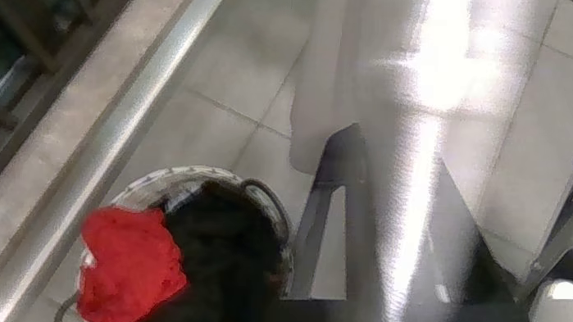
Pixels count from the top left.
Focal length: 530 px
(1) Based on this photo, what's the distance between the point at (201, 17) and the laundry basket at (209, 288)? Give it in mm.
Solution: Around 732 mm
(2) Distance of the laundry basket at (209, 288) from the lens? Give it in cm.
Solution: Around 93.9 cm
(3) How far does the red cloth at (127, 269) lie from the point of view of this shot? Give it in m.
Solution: Around 0.902 m
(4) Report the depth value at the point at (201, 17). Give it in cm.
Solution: Around 137.1 cm
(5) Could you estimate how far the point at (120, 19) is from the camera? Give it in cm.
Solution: Around 114.7 cm
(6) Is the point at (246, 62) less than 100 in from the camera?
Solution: Yep
